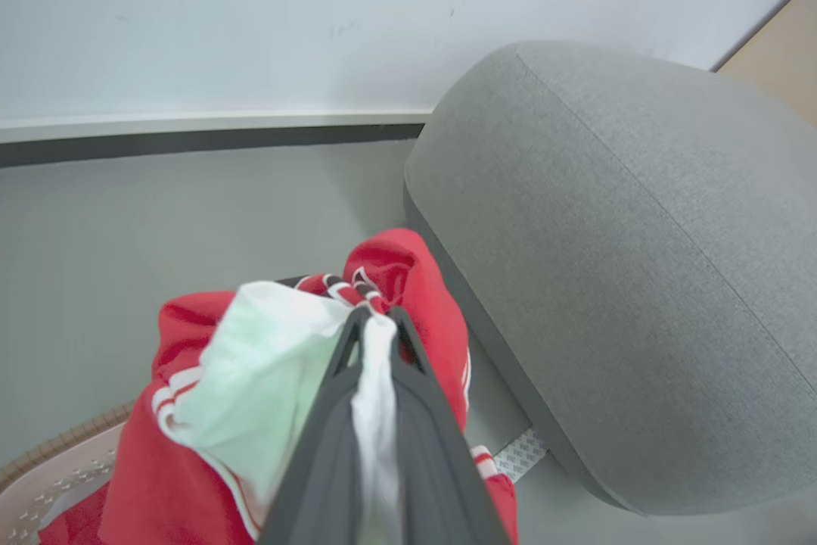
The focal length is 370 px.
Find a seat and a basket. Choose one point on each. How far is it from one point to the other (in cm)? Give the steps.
Seat: at (641, 265), depth ~ 32.9 cm
Basket: at (35, 455), depth ~ 22.4 cm
Difference in the image plane ~ 47.6 cm
Depth difference = 32.9 - 22.4 = 10.5 cm
Total distance = sqrt(difference in the image plane**2 + depth difference**2) = sqrt(47.6**2 + 10.5**2) = 48.7 cm
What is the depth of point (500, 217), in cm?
42.5
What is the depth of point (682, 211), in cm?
32.2
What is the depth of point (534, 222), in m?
0.39
